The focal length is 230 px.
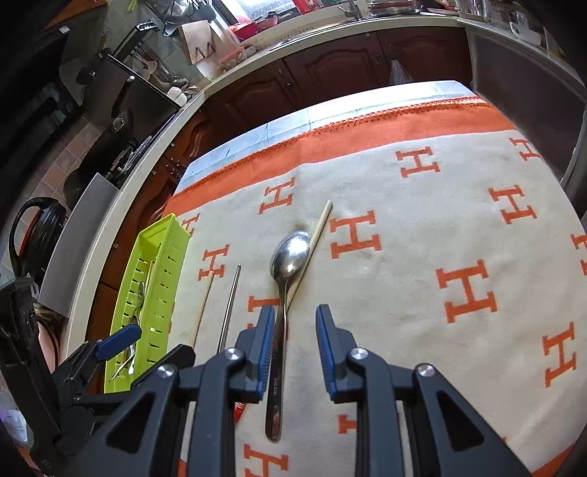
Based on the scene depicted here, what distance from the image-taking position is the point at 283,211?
0.839 ft

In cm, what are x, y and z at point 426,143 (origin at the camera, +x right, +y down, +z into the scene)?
(16.0, -13.2, 21.2)

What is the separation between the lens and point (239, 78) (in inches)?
25.91

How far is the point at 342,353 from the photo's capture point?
0.267 ft

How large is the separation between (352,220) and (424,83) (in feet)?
1.191

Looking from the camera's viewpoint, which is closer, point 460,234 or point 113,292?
point 460,234

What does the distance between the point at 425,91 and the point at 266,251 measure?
38.6cm

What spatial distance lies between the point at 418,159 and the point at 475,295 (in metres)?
0.159

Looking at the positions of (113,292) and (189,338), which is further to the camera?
(113,292)

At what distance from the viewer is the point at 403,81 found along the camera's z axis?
576 mm

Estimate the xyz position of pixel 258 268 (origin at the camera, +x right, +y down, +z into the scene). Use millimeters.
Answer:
(-38, 16, 233)

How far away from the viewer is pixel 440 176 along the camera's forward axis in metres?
0.186

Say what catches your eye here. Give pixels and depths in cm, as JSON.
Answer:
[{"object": "silver metal spoon", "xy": [284, 294], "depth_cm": 19.4}]

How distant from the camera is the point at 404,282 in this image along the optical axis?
161 mm

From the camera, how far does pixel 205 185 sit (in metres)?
0.386

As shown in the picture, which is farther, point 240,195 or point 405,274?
point 240,195

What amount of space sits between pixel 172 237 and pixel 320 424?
292 mm

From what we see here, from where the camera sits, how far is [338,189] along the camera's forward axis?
0.236 metres
